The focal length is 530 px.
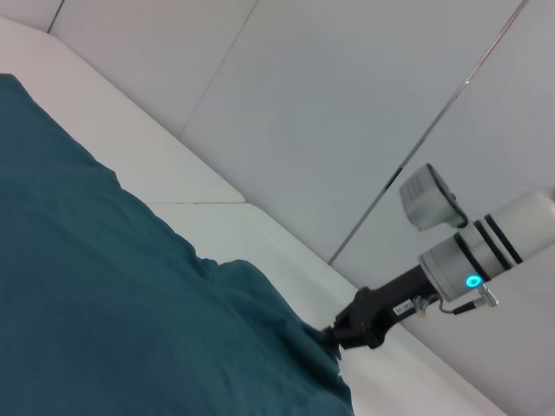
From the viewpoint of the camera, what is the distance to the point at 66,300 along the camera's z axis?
420 millimetres

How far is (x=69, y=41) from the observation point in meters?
1.12

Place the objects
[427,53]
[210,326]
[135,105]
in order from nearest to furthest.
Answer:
[210,326]
[427,53]
[135,105]

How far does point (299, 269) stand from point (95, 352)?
43.5 cm

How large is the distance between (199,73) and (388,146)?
0.39m

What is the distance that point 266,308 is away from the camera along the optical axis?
0.57m

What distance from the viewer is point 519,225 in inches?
19.39

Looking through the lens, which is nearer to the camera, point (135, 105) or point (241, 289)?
point (241, 289)

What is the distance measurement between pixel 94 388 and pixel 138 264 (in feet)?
0.60

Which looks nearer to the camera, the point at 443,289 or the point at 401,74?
the point at 443,289

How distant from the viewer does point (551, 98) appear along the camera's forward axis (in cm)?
74.0

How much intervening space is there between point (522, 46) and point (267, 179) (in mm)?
444

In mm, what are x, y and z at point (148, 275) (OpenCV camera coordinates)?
(-121, 64, 523)

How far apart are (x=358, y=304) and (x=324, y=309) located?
0.15 m

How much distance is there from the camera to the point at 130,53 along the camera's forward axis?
1.06 meters

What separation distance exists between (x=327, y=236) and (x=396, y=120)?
22.0 cm

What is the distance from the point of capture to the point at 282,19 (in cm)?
91.5

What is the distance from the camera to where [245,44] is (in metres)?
0.95

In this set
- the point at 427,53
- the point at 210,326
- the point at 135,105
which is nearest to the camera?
the point at 210,326

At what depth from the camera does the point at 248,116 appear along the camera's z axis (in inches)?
37.56

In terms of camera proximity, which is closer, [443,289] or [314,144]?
[443,289]

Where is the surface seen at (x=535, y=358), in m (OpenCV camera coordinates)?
(0.380, 0.213, 0.768)

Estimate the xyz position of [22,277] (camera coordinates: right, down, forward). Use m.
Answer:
(-0.193, 0.052, 0.413)
